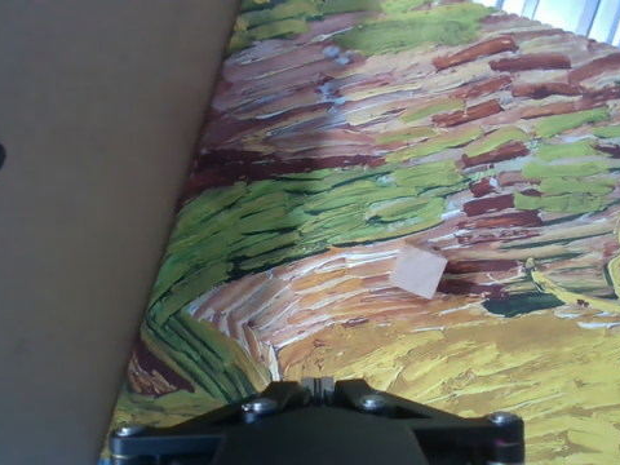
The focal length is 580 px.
What depth would a depth sensor at the camera report for the little cube near (419,270) (cm)? Reply in plain English.
Answer:
That's 39.1 centimetres.
What's the z-distance of pixel (575,395) from the camera (cm)? Reply in plain English.
Answer:
About 41.5 centimetres from the camera.
is the camera less than 28 centimetres away from pixel (154,103)
Return a boolean.
Answer:
false
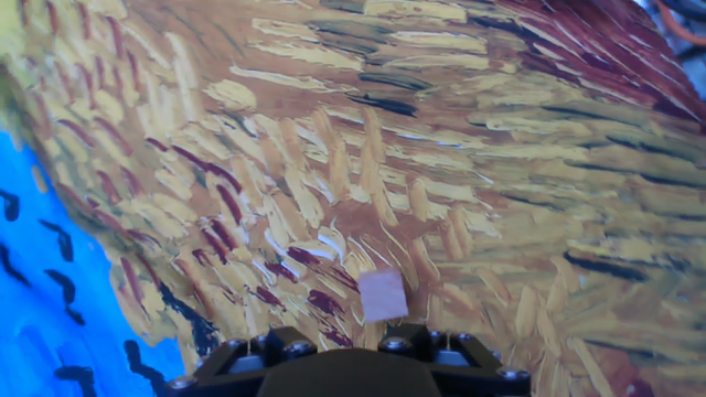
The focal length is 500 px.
What depth would a depth sensor at the camera report for the tiny pale tan cube near (382,294) (cm)? Reply in plain English.
Answer:
That's 34.2 centimetres.
What's the z-distance of the painted cloth near (463,165) from the camera (cm)? Reply in plain English.
Answer:
About 36.6 centimetres from the camera.
is the camera less than 85 centimetres away from pixel (517,49)
Return a boolean.
Answer:
true
